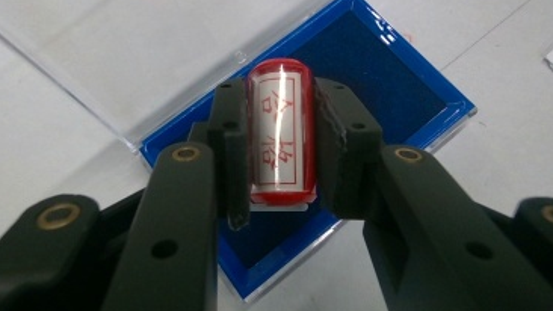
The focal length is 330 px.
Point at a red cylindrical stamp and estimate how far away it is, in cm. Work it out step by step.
Pixel: (280, 79)
Opposite edges: (279, 59), (283, 204)
Size in pixels = √((283 − 279)² + (204 − 59)²) = 145 px
True size ≈ 4.7 cm
Depth = focal length × true size / size in pixels = 330 × 4.7 / 145 = 10.7 cm
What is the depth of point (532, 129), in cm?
15.8
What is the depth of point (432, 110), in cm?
14.9
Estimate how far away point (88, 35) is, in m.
0.19
